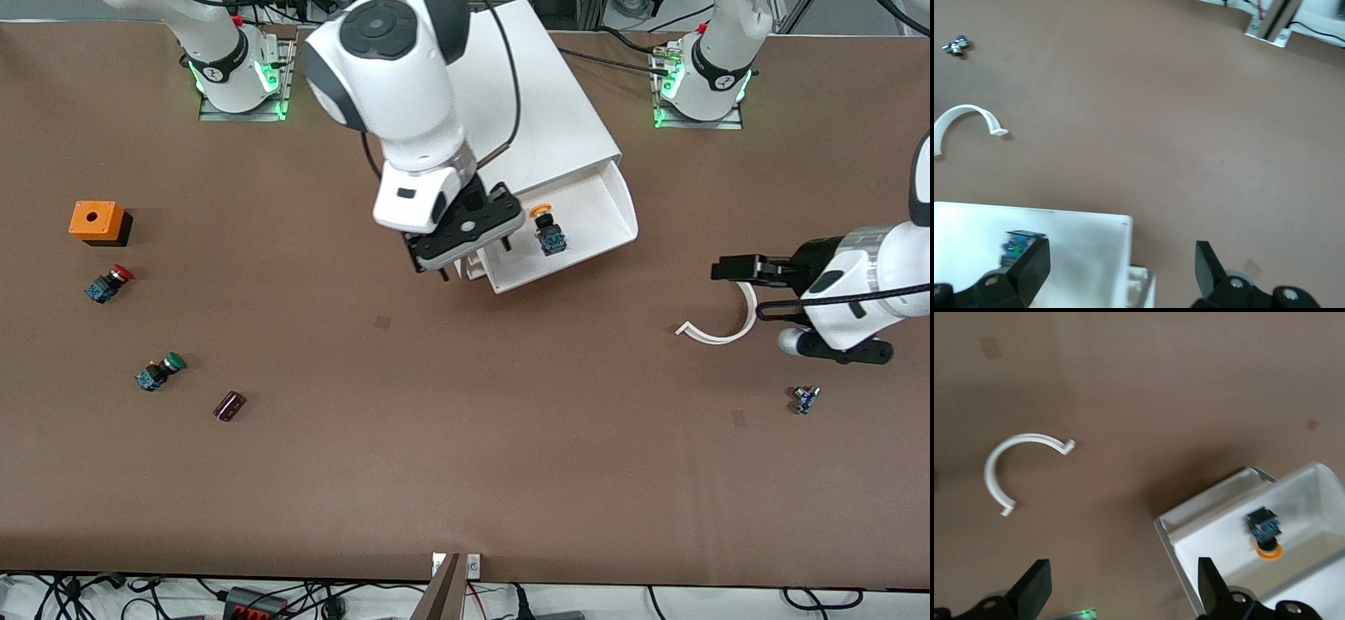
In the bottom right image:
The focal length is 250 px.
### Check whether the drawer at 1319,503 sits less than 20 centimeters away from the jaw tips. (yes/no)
no

